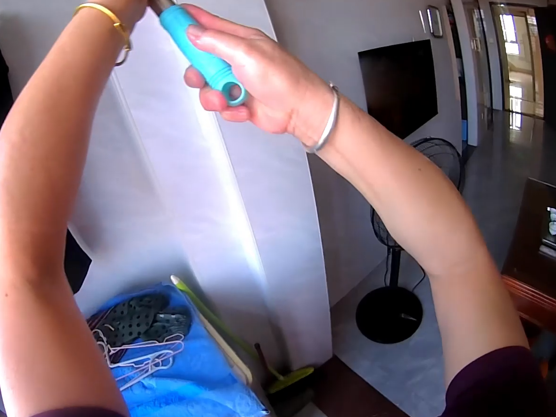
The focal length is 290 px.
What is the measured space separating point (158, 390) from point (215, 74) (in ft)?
2.322

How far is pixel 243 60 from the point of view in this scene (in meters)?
0.194

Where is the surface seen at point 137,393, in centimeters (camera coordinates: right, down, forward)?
(-32.6, 47.4, 56.0)

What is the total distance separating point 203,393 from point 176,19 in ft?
2.329

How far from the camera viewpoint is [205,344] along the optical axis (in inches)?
27.36

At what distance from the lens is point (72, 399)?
12.2 centimetres

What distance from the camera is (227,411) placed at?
1.806 feet

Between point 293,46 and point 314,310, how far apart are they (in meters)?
1.053

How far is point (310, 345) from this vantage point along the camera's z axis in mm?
1215

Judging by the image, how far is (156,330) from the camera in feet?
2.411

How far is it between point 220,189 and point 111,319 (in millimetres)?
524

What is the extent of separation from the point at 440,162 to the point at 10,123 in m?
1.217

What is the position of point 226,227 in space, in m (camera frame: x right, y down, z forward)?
(-0.156, 0.059, 0.888)

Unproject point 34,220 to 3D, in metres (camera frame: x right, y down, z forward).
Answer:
(-0.150, 0.008, 0.135)

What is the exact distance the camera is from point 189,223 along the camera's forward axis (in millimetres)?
833

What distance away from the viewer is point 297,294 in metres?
1.059

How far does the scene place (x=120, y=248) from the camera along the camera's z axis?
0.862m
